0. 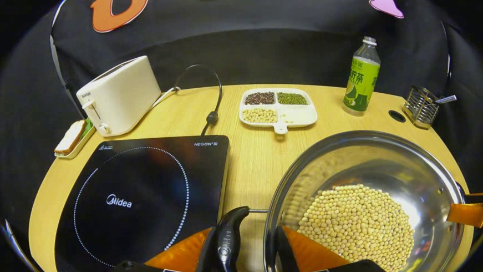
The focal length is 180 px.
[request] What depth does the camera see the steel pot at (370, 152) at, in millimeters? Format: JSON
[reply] {"value_mm": 178}
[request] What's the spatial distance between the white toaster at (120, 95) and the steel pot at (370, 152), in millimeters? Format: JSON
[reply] {"value_mm": 456}
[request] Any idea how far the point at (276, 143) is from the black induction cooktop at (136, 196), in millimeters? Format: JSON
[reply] {"value_mm": 221}
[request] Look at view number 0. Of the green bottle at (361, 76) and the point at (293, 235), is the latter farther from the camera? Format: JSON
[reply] {"value": false}
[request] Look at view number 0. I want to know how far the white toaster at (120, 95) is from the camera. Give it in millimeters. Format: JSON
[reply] {"value_mm": 309}
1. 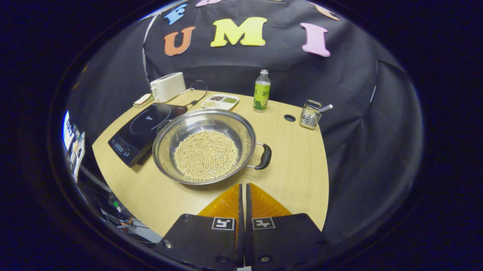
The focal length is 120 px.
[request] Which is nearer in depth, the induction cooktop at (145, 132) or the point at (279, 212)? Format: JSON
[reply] {"value": "point at (279, 212)"}
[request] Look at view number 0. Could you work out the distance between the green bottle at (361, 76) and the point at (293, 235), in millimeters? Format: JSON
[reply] {"value_mm": 327}
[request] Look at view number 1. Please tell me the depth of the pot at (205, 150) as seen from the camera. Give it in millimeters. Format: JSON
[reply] {"value_mm": 338}
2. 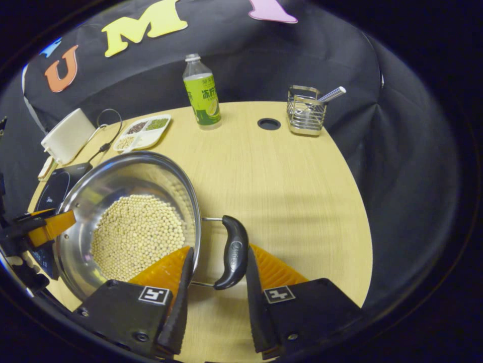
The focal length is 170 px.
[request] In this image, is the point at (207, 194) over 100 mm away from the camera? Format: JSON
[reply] {"value": true}
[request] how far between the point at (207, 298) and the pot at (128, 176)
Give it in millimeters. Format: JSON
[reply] {"value_mm": 240}
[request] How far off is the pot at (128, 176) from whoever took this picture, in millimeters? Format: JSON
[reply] {"value_mm": 217}
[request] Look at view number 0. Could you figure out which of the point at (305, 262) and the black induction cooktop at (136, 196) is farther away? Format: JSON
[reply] {"value": "black induction cooktop at (136, 196)"}
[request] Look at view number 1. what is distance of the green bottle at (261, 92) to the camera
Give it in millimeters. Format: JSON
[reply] {"value_mm": 455}
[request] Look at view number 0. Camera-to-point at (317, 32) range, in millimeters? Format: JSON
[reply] {"value_mm": 420}
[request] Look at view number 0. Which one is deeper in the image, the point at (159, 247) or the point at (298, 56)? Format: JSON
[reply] {"value": "point at (298, 56)"}
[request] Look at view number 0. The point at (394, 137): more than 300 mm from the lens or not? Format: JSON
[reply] {"value": false}
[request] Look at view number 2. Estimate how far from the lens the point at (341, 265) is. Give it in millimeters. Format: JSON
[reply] {"value_mm": 164}
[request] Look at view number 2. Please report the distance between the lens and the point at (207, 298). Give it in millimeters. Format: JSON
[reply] {"value_mm": 148}
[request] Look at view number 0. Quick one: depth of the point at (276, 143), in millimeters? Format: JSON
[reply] {"value_mm": 282}
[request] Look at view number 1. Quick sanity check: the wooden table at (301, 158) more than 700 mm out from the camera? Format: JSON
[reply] {"value": false}
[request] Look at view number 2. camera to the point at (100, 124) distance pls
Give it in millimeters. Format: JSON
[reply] {"value_mm": 525}
